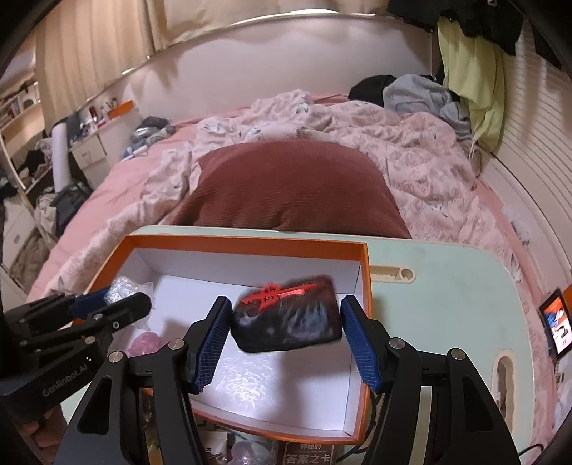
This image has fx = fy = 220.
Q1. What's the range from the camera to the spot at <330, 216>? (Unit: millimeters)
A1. 244 millimeters

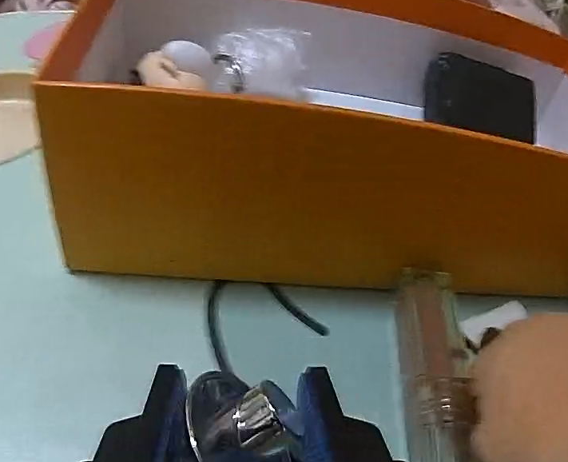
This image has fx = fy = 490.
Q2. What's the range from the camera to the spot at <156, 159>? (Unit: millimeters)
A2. 111 millimeters

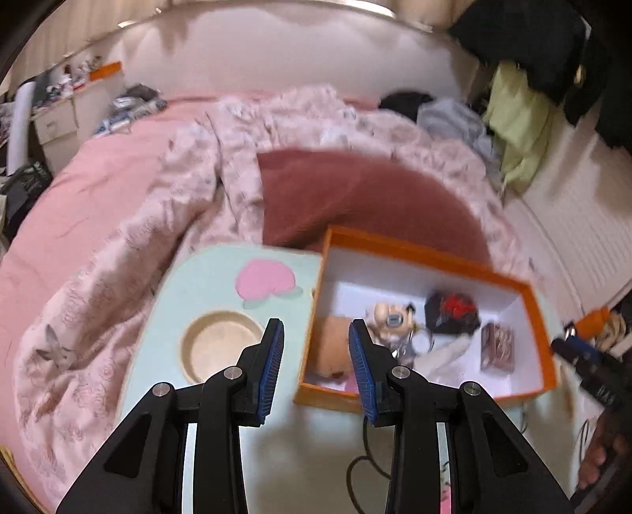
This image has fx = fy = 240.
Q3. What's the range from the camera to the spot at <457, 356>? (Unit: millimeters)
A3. 198 millimeters

